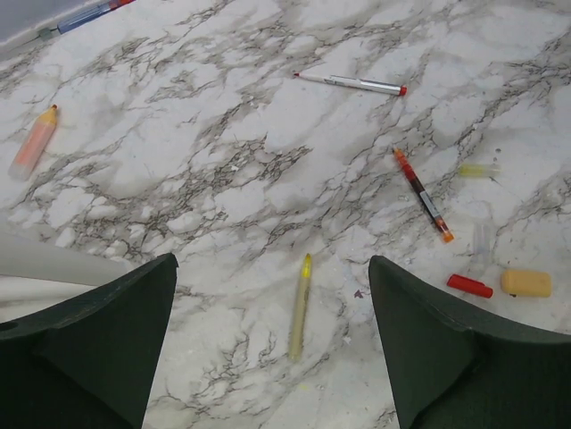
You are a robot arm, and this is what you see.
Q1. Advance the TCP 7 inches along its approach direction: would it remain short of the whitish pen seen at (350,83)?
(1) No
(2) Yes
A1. 2

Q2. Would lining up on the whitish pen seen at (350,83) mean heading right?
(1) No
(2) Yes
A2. 2

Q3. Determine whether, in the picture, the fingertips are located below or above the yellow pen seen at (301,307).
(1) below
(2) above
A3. 2

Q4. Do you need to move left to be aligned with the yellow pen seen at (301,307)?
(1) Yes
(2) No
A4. 2

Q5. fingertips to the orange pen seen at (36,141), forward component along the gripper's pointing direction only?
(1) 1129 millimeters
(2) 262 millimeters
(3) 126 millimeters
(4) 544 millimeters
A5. 2

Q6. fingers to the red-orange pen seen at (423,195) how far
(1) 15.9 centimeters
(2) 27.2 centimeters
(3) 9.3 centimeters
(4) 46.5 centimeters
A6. 2

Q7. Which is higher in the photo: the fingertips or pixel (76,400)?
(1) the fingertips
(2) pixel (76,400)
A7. 1

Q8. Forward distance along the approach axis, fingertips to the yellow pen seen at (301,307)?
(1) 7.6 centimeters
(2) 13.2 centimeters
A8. 1

